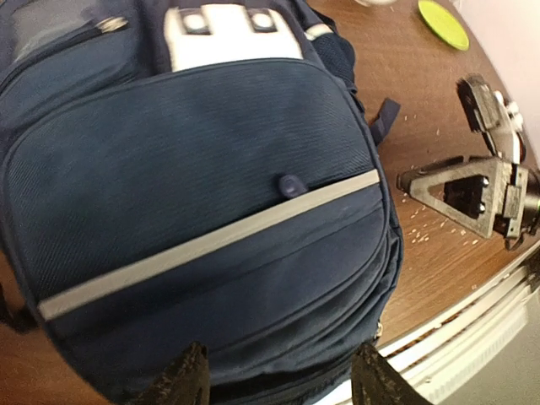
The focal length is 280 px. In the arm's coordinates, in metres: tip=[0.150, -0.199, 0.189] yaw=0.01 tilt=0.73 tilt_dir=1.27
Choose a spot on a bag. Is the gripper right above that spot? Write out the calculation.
Bag: pixel (196, 194)
Going straight down, the gripper lands at: (251, 332)
Gap right in the picture ≈ -0.033 m
Gap up in the picture ≈ 0.072 m
Picture right, in the arm's axes = (cos(yaw), sin(yaw)) = (cos(0.01), sin(0.01)) = (1.000, 0.010)
Picture up, in the arm's axes = (-sin(yaw), cos(yaw)) = (-0.010, 1.000)
Move = gap right × picture right + gap up × picture up = -0.033 × (1.000, 0.010) + 0.072 × (-0.010, 1.000) = (-0.034, 0.072) m
Target = tip + move = (0.150, -0.199) + (-0.034, 0.072) = (0.116, -0.127) m
Distance to move = √((-0.034)² + 0.072²) = 0.080 m
Lined up (within 0.02 m)? 0.080 ≥ 0.02, so no
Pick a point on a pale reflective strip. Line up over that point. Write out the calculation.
Pale reflective strip: pixel (145, 269)
Going straight down, the gripper lands at: (251, 332)
Gap right in the picture ≈ -0.057 m
Gap up in the picture ≈ 0.033 m
Picture right, in the arm's axes = (cos(yaw), sin(yaw)) = (cos(0.01), sin(0.01)) = (1.000, 0.010)
Picture up, in the arm's axes = (-sin(yaw), cos(yaw)) = (-0.010, 1.000)
Move = gap right × picture right + gap up × picture up = -0.057 × (1.000, 0.010) + 0.033 × (-0.010, 1.000) = (-0.057, 0.032) m
Target = tip + move = (0.150, -0.199) + (-0.057, 0.032) = (0.093, -0.167) m
Distance to move = √((-0.057)² + 0.032²) = 0.065 m
Lined up before the move (within 0.02 m)? 0.065 ≥ 0.02, so no
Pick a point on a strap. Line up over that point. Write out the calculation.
Strap: pixel (389, 111)
Going straight down, the gripper lands at: (251, 332)
Gap right in the picture ≈ 0.209 m
Gap up in the picture ≈ 0.261 m
Picture right, in the arm's axes = (cos(yaw), sin(yaw)) = (cos(0.01), sin(0.01)) = (1.000, 0.010)
Picture up, in the arm's axes = (-sin(yaw), cos(yaw)) = (-0.010, 1.000)
Move = gap right × picture right + gap up × picture up = 0.209 × (1.000, 0.010) + 0.261 × (-0.010, 1.000) = (0.206, 0.263) m
Target = tip + move = (0.150, -0.199) + (0.206, 0.263) = (0.356, 0.064) m
Distance to move = √(0.206² + 0.263²) = 0.334 m
Lined up before the move (within 0.02 m)? 0.334 ≥ 0.02, so no
